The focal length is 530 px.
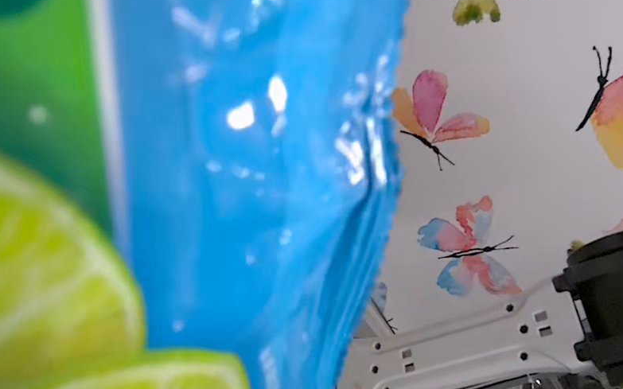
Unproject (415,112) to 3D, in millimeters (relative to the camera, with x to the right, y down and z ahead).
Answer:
(130, -92, 683)

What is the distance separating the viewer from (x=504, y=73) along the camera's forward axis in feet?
2.049

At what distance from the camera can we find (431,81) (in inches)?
25.91

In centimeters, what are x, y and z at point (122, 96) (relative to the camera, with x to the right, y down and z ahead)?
(-1.9, -0.9, 5.3)

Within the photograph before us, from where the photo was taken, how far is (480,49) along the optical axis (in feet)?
2.040

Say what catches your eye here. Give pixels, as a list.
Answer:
- blue lime bag (249, 89)

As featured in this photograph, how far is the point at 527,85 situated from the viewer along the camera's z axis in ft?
2.040

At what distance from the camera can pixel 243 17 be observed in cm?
5.7

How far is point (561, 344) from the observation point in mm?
364

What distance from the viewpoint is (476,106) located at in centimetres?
65.2

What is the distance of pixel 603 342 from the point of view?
13.64 inches
